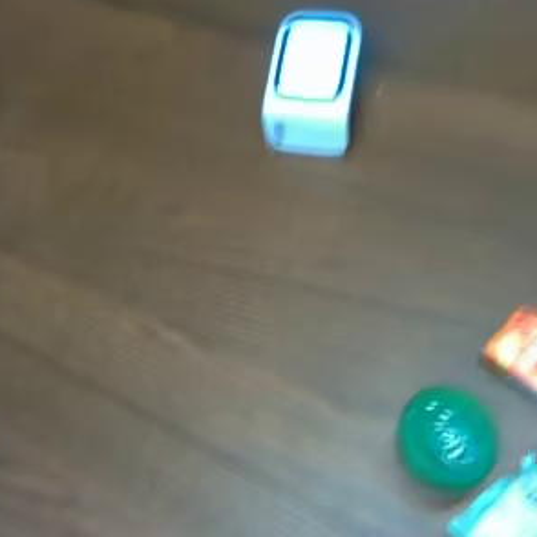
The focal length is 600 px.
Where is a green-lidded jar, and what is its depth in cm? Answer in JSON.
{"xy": [446, 435], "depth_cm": 39.3}
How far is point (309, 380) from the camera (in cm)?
51.4
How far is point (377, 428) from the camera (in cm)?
48.3
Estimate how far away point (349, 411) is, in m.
0.494
